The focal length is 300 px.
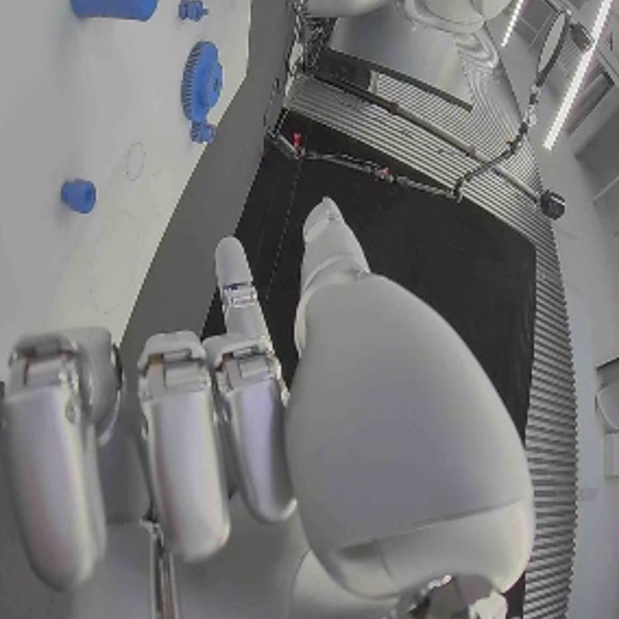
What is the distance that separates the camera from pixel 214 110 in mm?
312

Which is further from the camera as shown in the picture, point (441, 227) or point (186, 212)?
point (441, 227)

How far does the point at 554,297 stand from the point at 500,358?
0.48 m

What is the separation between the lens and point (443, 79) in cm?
62.5

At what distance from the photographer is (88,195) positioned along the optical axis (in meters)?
0.12

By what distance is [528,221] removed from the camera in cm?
109.1

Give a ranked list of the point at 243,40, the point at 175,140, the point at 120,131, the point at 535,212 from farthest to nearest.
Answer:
the point at 535,212 > the point at 243,40 > the point at 175,140 > the point at 120,131

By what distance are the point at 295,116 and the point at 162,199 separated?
2.798 feet

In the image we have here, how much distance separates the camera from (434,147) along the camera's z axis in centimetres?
103.2

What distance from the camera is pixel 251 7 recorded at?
1.043 ft

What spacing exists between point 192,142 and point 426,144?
1007 millimetres

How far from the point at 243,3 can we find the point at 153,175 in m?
0.21

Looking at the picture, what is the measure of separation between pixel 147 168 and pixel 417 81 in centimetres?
66.8

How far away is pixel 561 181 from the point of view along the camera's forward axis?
5.412 feet

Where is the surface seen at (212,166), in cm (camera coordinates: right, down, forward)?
(-14.4, -16.8, 40.1)

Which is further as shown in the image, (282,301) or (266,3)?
(282,301)

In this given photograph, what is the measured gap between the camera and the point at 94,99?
0.384ft

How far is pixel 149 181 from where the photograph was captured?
0.22m

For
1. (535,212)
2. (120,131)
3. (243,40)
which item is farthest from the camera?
(535,212)

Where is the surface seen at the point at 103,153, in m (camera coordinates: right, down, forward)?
(-0.126, -0.075, 0.144)

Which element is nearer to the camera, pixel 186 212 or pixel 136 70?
pixel 136 70

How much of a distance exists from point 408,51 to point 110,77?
79.8cm

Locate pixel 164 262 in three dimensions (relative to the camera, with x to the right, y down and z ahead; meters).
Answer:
(-0.172, -0.044, 0.324)
